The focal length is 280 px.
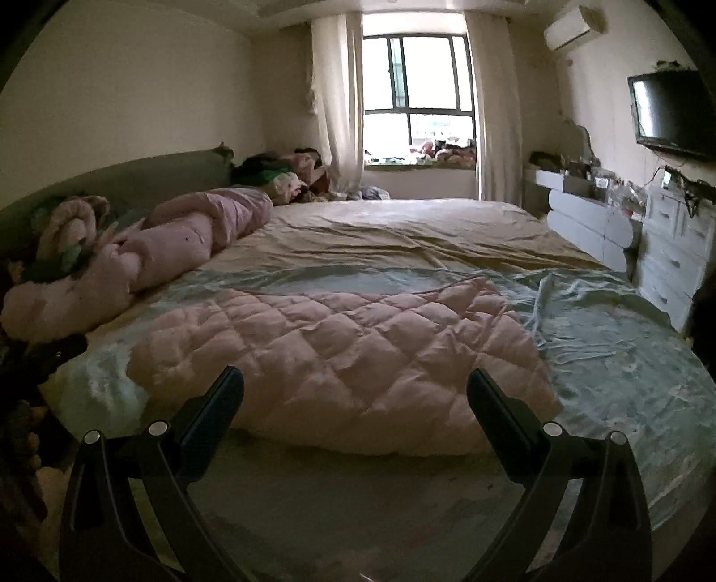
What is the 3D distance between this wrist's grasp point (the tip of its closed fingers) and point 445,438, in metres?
0.188

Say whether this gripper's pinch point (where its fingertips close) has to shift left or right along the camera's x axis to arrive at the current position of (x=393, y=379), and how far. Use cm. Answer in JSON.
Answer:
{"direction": "right", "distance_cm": 3.9}

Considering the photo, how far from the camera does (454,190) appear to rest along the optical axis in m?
2.605

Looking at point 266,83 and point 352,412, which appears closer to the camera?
point 352,412

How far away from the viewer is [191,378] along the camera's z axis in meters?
0.296

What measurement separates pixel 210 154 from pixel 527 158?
299.9cm

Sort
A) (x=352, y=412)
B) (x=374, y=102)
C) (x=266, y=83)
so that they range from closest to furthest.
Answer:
1. (x=352, y=412)
2. (x=266, y=83)
3. (x=374, y=102)

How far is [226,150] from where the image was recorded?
1902 millimetres

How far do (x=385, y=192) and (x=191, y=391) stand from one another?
2.586 m

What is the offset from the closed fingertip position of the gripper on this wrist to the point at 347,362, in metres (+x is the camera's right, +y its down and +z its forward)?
(-0.012, 0.042, 0.182)

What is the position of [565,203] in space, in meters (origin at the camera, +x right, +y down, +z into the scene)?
(1.604, -0.697, 1.576)

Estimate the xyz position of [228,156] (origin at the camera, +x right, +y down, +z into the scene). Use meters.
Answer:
(-1.080, -1.152, 1.909)

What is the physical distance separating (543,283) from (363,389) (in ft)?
1.730

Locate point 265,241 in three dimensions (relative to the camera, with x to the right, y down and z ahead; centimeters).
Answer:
(-39.6, -22.6, 113.2)

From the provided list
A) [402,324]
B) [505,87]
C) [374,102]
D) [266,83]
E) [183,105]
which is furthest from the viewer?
[374,102]

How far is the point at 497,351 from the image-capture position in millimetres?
279

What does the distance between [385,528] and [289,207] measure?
1.971 metres

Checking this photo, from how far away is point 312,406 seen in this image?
277mm

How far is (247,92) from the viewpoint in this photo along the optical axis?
218.3 cm

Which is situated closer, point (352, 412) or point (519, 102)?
point (352, 412)

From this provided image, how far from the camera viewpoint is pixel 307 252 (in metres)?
0.940

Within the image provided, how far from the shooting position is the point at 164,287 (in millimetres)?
807

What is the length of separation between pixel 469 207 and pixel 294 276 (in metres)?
1.168

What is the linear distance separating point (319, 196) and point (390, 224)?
138.4 cm

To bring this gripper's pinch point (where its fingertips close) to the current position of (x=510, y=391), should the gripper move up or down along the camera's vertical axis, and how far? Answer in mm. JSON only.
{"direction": "down", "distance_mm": 61}

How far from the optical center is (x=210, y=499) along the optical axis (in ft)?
0.702
